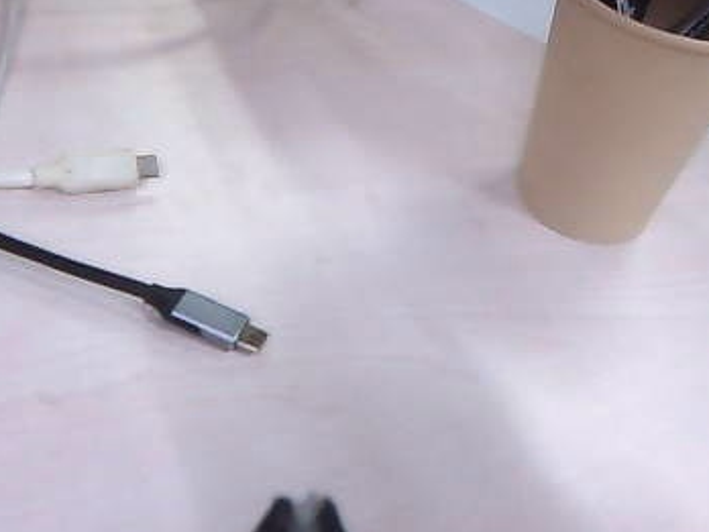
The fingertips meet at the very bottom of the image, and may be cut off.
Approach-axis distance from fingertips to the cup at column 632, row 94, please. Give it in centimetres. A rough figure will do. approximately 22 cm
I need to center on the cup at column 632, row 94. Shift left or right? right
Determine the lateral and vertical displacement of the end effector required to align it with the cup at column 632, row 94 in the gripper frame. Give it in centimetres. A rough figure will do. right by 9 cm, down by 5 cm
